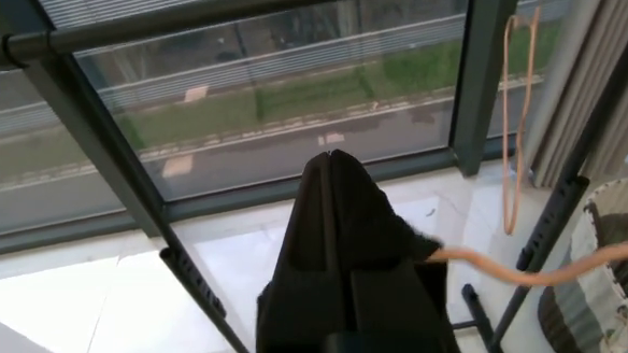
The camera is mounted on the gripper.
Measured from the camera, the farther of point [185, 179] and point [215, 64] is point [185, 179].
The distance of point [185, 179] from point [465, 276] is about 1.26 m.
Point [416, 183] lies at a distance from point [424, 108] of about 0.35 m.
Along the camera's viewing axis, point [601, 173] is 1.48 m out.
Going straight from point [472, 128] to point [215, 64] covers 1.09 m.
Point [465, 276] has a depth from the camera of 1.32 m.
